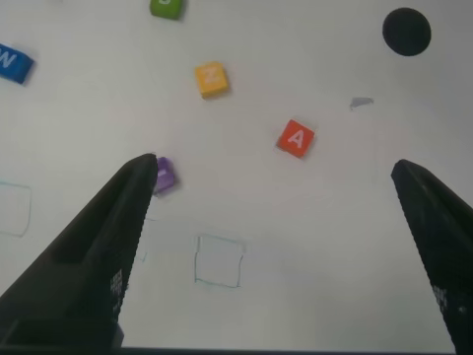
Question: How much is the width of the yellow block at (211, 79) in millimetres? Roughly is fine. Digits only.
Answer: 31

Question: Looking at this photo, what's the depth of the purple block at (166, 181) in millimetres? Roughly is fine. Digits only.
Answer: 321

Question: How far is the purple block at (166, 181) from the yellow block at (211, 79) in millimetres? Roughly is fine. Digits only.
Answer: 116

